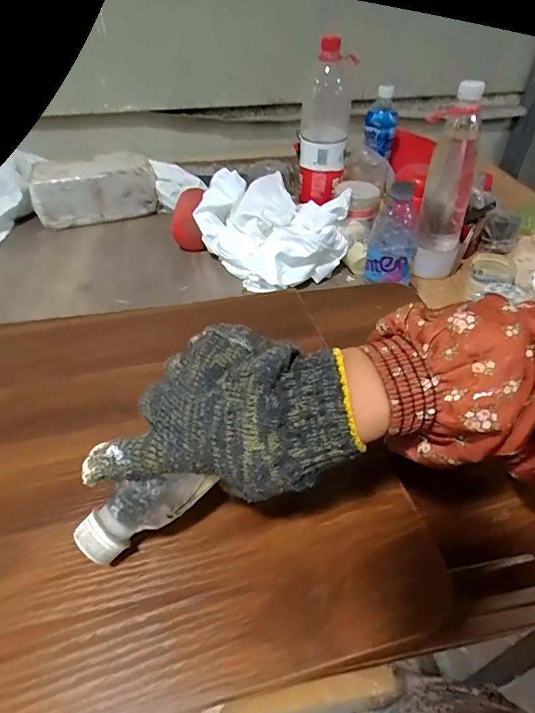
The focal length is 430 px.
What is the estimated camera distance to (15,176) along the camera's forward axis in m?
0.84

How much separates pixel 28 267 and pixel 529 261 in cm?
82.2

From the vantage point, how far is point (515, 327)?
0.22 meters

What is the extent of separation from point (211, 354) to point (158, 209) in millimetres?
767

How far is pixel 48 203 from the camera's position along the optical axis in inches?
31.84

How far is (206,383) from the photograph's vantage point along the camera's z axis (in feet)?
0.78

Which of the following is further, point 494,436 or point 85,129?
point 85,129

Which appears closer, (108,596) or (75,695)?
(75,695)

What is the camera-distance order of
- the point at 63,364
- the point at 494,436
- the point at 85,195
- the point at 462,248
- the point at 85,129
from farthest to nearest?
1. the point at 85,129
2. the point at 85,195
3. the point at 462,248
4. the point at 63,364
5. the point at 494,436

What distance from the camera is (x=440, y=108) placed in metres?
1.10

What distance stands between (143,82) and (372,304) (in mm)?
954

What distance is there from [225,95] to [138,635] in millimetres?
1332

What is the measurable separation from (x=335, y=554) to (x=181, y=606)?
9.8 centimetres

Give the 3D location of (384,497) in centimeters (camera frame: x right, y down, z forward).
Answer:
(8.3, 9.9, 30.7)

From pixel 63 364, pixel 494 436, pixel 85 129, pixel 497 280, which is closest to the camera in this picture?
pixel 494 436

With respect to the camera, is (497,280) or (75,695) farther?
(497,280)

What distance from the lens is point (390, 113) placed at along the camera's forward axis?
0.82 m

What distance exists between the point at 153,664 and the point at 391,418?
0.611 ft

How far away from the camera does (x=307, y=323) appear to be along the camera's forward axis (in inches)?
17.35

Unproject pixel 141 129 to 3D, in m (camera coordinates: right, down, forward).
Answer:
(-0.310, -0.556, 1.065)

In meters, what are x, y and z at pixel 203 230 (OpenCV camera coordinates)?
(-0.110, -0.218, 0.750)

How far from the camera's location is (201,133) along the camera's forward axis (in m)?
1.12

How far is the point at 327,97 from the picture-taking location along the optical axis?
71.2cm
